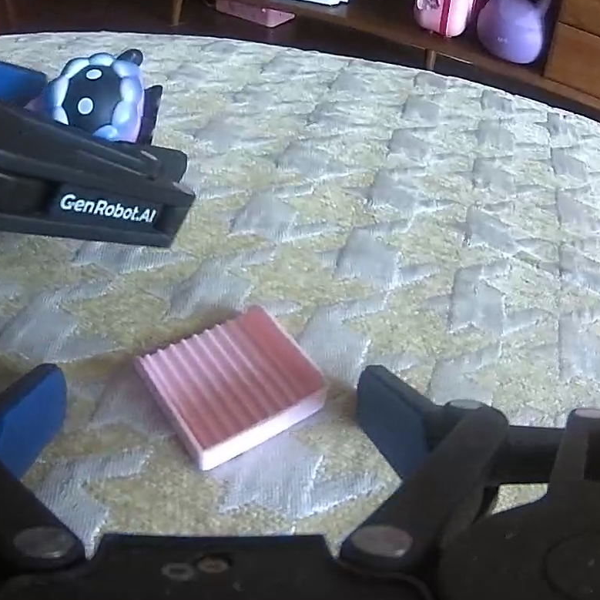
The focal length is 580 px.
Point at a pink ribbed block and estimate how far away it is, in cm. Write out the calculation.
Position in the image: (229, 397)
Endpoints: (166, 418), (299, 345)
Size in the image = sqrt((299 - 166)**2 + (418 - 345)**2) = 152 px
Physical size ~ 4.3 cm
Depth = focal length * physical size / size in the image = 580 * 4.3 / 152 = 16.4 cm
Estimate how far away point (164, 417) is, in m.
0.15
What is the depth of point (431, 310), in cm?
18.5
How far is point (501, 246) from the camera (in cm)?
21.1
